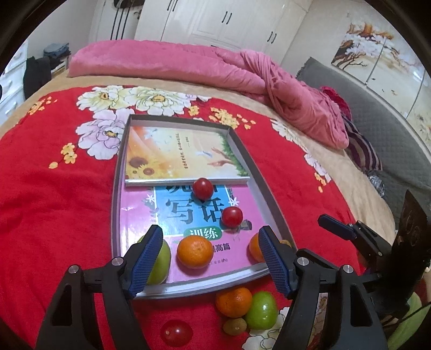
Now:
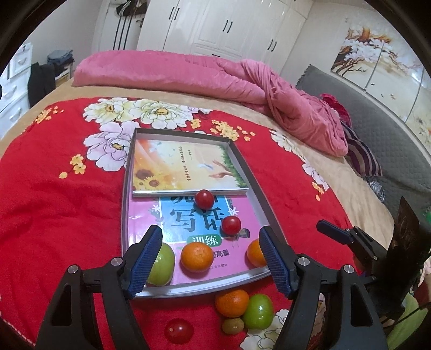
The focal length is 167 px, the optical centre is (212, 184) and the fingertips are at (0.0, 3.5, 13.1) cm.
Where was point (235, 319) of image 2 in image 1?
[237, 319]
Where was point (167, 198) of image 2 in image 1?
[163, 187]
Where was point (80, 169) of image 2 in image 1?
[70, 159]
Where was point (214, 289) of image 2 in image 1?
[214, 288]
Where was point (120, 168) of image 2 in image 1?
[112, 157]
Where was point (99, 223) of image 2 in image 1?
[90, 215]
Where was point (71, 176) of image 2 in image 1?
[61, 166]
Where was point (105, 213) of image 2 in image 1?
[96, 204]
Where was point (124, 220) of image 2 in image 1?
[115, 212]
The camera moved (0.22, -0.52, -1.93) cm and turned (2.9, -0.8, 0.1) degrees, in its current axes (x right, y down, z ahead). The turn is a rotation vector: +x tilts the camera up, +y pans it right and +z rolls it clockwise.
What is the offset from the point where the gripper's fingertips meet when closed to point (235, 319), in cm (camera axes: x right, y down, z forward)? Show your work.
Same point in image 1: (237, 319)
Lens distortion: too large to triangulate
Depth by eye ≈ 15.1 cm
Right of the camera ≈ 2.8 cm
Down from the camera ≈ 16.3 cm
Offset = (right, down, depth) − fingertips = (2.8, 16.3, 15.1) − (0.0, 3.5, 13.1) = (2.8, 12.8, 2.0) cm
Would closing now pinch that exact spot? no
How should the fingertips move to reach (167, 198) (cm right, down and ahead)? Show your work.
Same point in image 1: (163, 187)
Lens distortion: small
Without the rotation = (163, 187) rotated by (-2.9, 0.8, -0.1) degrees = (165, 196)
Parallax in x = 165 − 167 = -2 px, too small to triangulate
Depth by eye ≈ 24.9 cm
Right of the camera ≈ -6.9 cm
Down from the camera ≈ 2.1 cm
Offset = (right, down, depth) − fingertips = (-6.9, 2.1, 24.9) − (0.0, 3.5, 13.1) = (-6.9, -1.4, 11.8) cm
Would closing now pinch that exact spot? no
